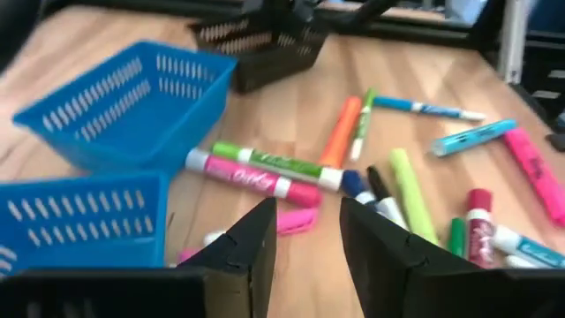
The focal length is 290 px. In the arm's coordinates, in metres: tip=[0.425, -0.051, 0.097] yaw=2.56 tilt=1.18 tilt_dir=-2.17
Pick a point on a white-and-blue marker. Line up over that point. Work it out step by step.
White-and-blue marker: pixel (399, 104)
Going straight down, the gripper lands at: (292, 315)
Gap right in the picture ≈ 0.133 m
Gap up in the picture ≈ 0.236 m
Picture right, in the arm's axes = (cos(yaw), sin(yaw)) = (cos(2.56), sin(2.56)) = (-0.836, 0.549)
Picture up, in the arm's axes = (-sin(yaw), cos(yaw)) = (-0.549, -0.836)
Move = gap right · picture right + gap up · picture up = 0.133 · (-0.836, 0.549) + 0.236 · (-0.549, -0.836) = (-0.241, -0.124) m
Target = tip + move = (0.425, -0.051) + (-0.241, -0.124) = (0.184, -0.175) m
Length of the move = √((-0.241)² + (-0.124)²) = 0.271 m
Lined up before moving (within 0.02 m)? 0.271 ≥ 0.02, so no
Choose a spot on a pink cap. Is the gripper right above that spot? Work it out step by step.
Pink cap: pixel (479, 195)
Going straight down, the gripper lands at: (292, 315)
Gap right in the picture ≈ 0.164 m
Gap up in the picture ≈ 0.095 m
Picture right, in the arm's axes = (cos(yaw), sin(yaw)) = (cos(2.56), sin(2.56)) = (-0.836, 0.549)
Picture up, in the arm's axes = (-sin(yaw), cos(yaw)) = (-0.549, -0.836)
Move = gap right · picture right + gap up · picture up = 0.164 · (-0.836, 0.549) + 0.095 · (-0.549, -0.836) = (-0.189, 0.011) m
Target = tip + move = (0.425, -0.051) + (-0.189, 0.011) = (0.236, -0.040) m
Length of the move = √((-0.189)² + 0.011²) = 0.189 m
Lined up (within 0.02 m)? 0.189 ≥ 0.02, so no
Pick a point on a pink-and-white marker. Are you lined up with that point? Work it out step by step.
Pink-and-white marker: pixel (238, 173)
Going straight down, the gripper lands at: (292, 315)
Gap right in the picture ≈ -0.046 m
Gap up in the picture ≈ 0.104 m
Picture right, in the arm's axes = (cos(yaw), sin(yaw)) = (cos(2.56), sin(2.56)) = (-0.836, 0.549)
Picture up, in the arm's axes = (-sin(yaw), cos(yaw)) = (-0.549, -0.836)
Move = gap right · picture right + gap up · picture up = -0.046 · (-0.836, 0.549) + 0.104 · (-0.549, -0.836) = (-0.019, -0.112) m
Target = tip + move = (0.425, -0.051) + (-0.019, -0.112) = (0.406, -0.163) m
Length of the move = √((-0.019)² + (-0.112)²) = 0.114 m
Lined up (within 0.02 m)? 0.114 ≥ 0.02, so no
